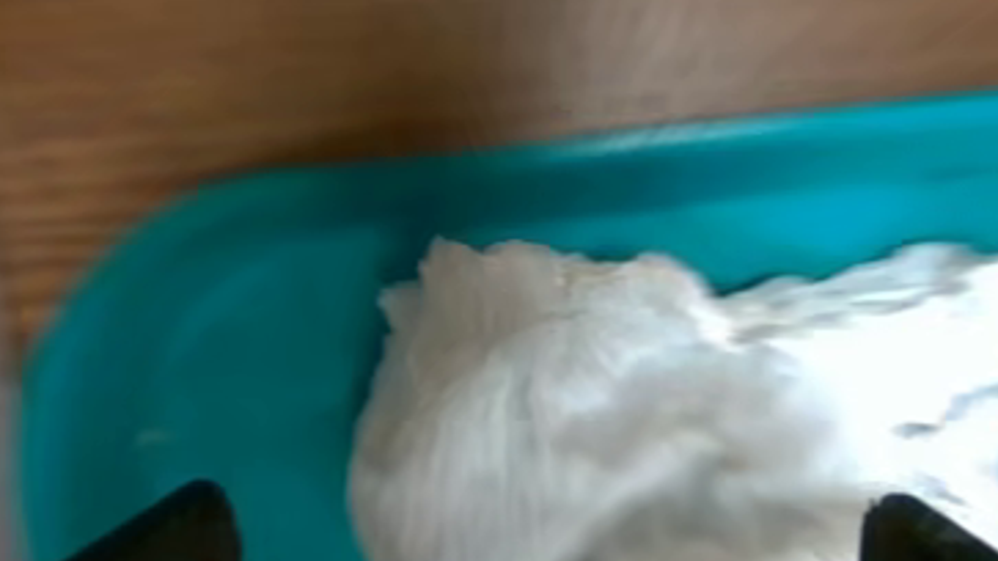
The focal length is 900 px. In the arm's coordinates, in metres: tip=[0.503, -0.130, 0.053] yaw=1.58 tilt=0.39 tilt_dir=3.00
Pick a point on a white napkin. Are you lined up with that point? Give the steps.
White napkin: pixel (639, 435)
Going straight down, the gripper lands at: (532, 440)
Offset right in the picture ≈ 0.015 m
Offset up in the picture ≈ 0.000 m
Picture right, in the arm's axes = (cos(yaw), sin(yaw)) = (cos(1.58), sin(1.58)) = (-0.009, 1.000)
Picture up, in the arm's axes = (-sin(yaw), cos(yaw)) = (-1.000, -0.009)
Move = offset right × picture right + offset up × picture up = 0.015 × (-0.009, 1.000) + 0.000 × (-1.000, -0.009) = (0.000, 0.015) m
Target = tip + move = (0.503, -0.130) + (0.000, 0.015) = (0.503, -0.115) m
Length of the move = √(0.000² + 0.015²) = 0.015 m
Lined up (within 0.02 m)? 0.015 < 0.02, so yes
